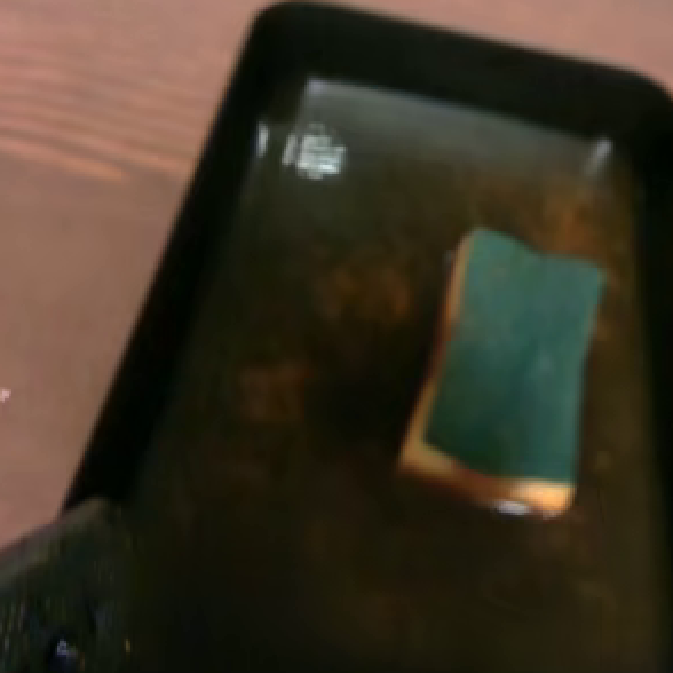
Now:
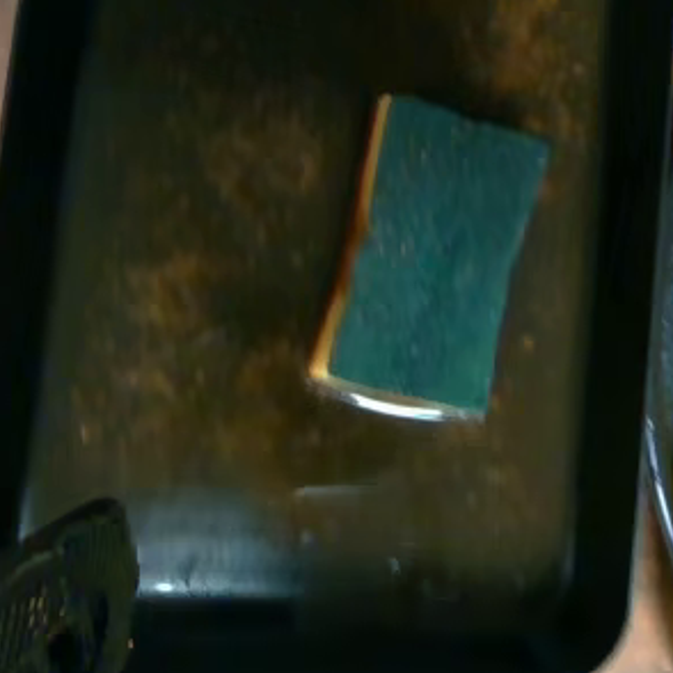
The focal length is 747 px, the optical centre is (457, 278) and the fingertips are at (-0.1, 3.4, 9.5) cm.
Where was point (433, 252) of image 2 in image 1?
[513, 351]
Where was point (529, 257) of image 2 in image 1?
[595, 383]
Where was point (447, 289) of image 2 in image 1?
[527, 381]
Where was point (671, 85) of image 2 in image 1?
out of view
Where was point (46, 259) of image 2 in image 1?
[173, 358]
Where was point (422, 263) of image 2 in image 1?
[504, 357]
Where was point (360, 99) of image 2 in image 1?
[441, 257]
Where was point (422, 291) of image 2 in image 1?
[505, 380]
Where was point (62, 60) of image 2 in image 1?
[213, 211]
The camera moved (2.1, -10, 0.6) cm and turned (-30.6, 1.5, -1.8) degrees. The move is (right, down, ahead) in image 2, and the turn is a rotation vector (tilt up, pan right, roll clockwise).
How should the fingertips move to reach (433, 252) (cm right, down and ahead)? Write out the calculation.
In image 1: (513, 351)
Lens distortion: small
Corrected for the turn = (513, 351) rotated by (30.6, -1.5, 1.8) degrees = (502, -69)
Disparity in y = -69 - 252 = -321 px
Pixels from centre = -69 - 278 = -347 px
Depth = (focal length · move down - pixels from centre · move ahead) / disparity = (747 · (-10) - (-347) · 0.6) / (-321) = (-7470 - (-208.2)) / (-321) = -7261.8 / (-321) = 22.6 cm
Right of the camera = (x - centre x) · depth / focal length = (433 - 457) · 22.6 / 747 = -0.7 cm
Down from the camera = (y - centre y) · depth / focal length = (252 - 278) · 22.6 / 747 = -0.8 cm
From the fingertips = (right, down, depth) - fingertips = (-0.7, -0.8, 22.6) - (-0.1, 3.4, 9.5) = (-0.6, -4.2, 13.1) cm
Between the fingers? no
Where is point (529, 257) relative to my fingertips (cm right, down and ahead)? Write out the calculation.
In image 1: (595, 383)
Lens distortion: small
Corrected for the turn = (595, 383) rotated by (30.6, -1.5, 1.8) degrees = (587, -28)
Disparity in y = -28 - 257 = -285 px
Pixels from centre = -28 - 278 = -306 px
Depth = (focal length · move down - pixels from centre · move ahead) / disparity = (747 · (-10) - (-306) · 0.6) / (-285) = (-7470 - (-183.6)) / (-285) = -7286.4 / (-285) = 25.6 cm
Right of the camera = (x - centre x) · depth / focal length = (529 - 457) · 25.6 / 747 = 2.5 cm
Down from the camera = (y - centre y) · depth / focal length = (257 - 278) · 25.6 / 747 = -0.7 cm
From the fingertips = (right, down, depth) - fingertips = (2.5, -0.7, 25.6) - (-0.1, 3.4, 9.5) = (2.6, -4.1, 16.1) cm
Between the fingers? no
